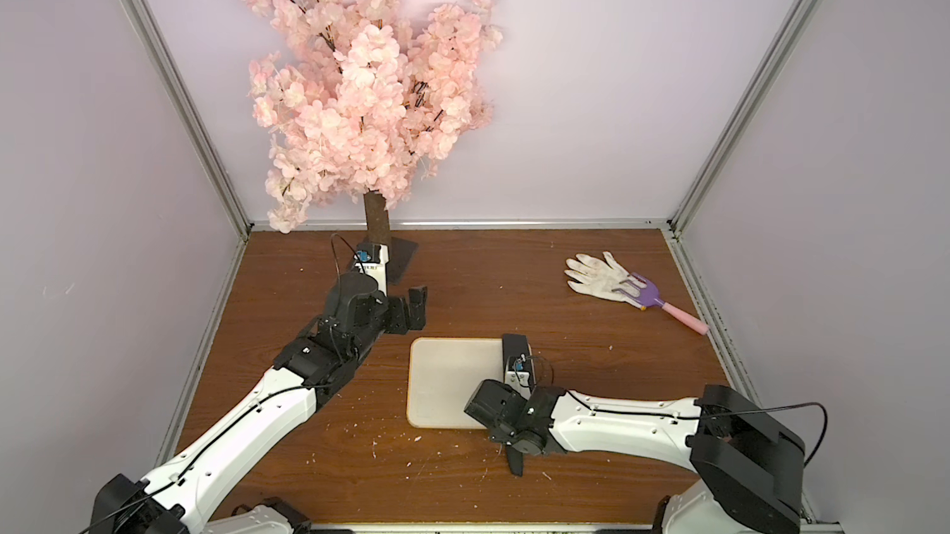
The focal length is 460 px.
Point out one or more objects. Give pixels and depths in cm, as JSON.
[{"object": "purple pink toy rake", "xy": [649, 297], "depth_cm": 106.5}, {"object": "white work glove", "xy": [588, 274], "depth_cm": 112.3}, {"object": "pink cherry blossom tree", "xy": [339, 126], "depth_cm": 63.3}]
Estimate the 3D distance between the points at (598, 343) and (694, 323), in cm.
22.6
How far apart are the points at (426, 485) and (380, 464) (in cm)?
9.4
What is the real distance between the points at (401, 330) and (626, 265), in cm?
69.0
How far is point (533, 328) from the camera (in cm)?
103.3
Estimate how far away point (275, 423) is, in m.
0.499
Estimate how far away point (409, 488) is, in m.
0.823
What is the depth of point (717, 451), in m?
0.437
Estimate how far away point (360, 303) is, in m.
0.585
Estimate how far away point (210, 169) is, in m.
1.097
